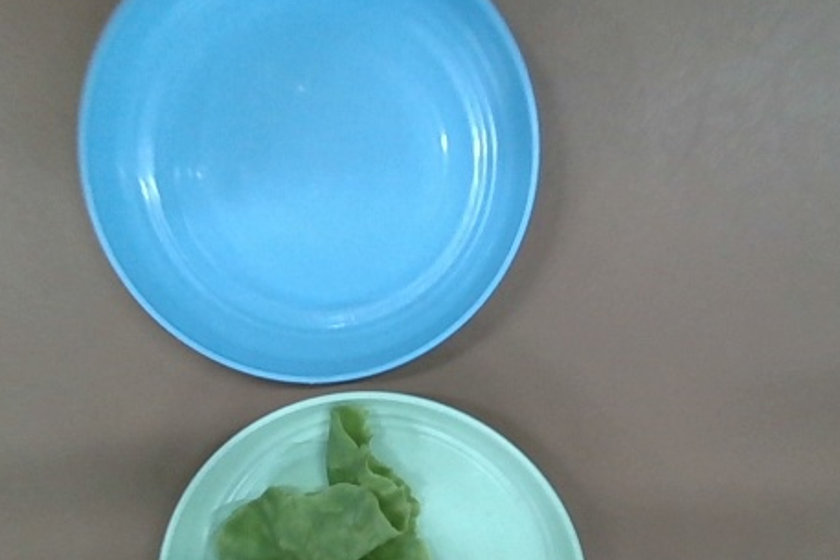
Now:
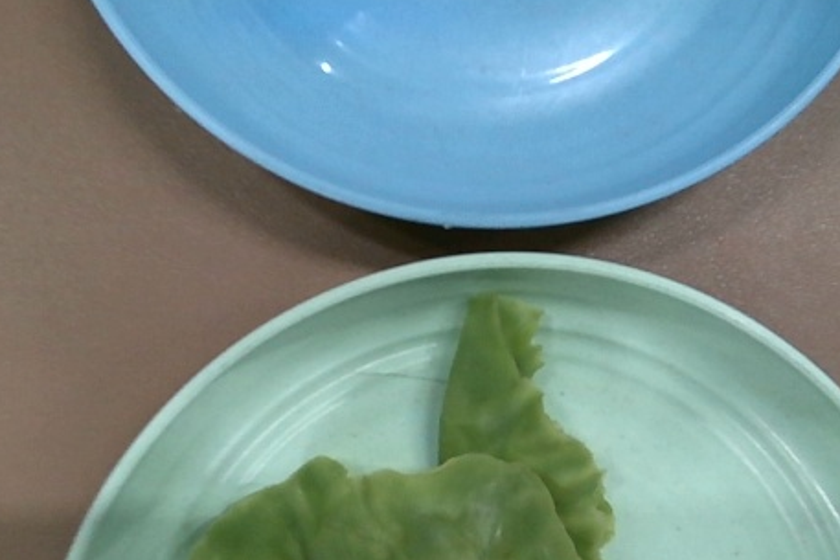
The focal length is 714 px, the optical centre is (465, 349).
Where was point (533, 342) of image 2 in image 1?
[365, 427]
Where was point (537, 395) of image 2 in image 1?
[367, 454]
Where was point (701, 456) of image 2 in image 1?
[457, 470]
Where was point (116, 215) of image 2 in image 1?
[158, 370]
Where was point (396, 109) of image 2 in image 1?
[287, 309]
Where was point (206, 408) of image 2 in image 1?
[216, 471]
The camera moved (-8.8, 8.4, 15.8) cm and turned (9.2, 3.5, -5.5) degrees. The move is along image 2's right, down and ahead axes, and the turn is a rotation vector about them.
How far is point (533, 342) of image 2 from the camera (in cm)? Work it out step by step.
Match in image 1: (365, 427)
Lens distortion: small
Corrected for the turn = (365, 427) rotated by (-9.2, -3.5, 5.5) degrees = (303, 535)
Parallax in x = 303 − 533 = -230 px
Pixels from centre = 303 − 465 = -162 px
Depth = (focal length × move right − pixels from centre × move ahead) ÷ parallax = (714 × (-8.8) − (-162) × 15.8) ÷ (-230) = (-6283.2 − (-2559.6)) ÷ (-230) = -3723.6 ÷ (-230) = 16.2 cm
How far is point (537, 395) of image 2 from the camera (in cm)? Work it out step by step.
Match in image 1: (367, 454)
Lens distortion: small
Corrected for the turn = (367, 454) rotated by (-9.2, -3.5, 5.5) degrees = (302, 564)
Parallax in x = 302 − 537 = -235 px
Pixels from centre = 302 − 465 = -163 px
Depth = (focal length × move right − pixels from centre × move ahead) ÷ parallax = (714 × (-8.8) − (-163) × 15.8) ÷ (-235) = (-6283.2 − (-2575.4)) ÷ (-235) = -3707.8 ÷ (-235) = 15.8 cm
